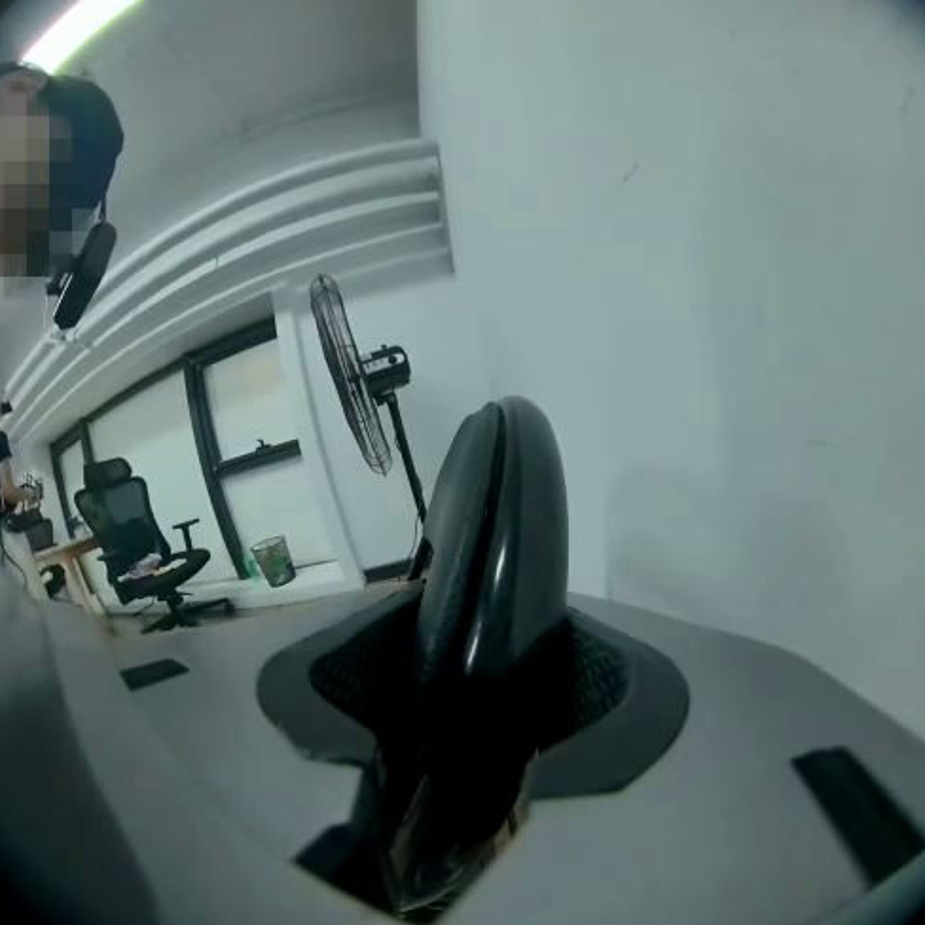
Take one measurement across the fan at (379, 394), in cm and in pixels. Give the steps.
Physical size ~ 24.3 cm
Edges: (344, 407), (405, 385)
Size in the image = sqrt((405 - 344)**2 + (407 - 385)**2) = 65 px
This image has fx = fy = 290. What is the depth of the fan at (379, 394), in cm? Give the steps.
Depth = focal length * physical size / size in the image = 290 * 24.3 / 65 = 108.4 cm
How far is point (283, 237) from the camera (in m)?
1.15
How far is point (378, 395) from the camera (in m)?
1.02
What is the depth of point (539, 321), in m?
0.59
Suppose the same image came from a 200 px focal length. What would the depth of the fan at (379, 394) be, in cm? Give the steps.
Depth = focal length * physical size / size in the image = 200 * 24.3 / 65 = 74.8 cm
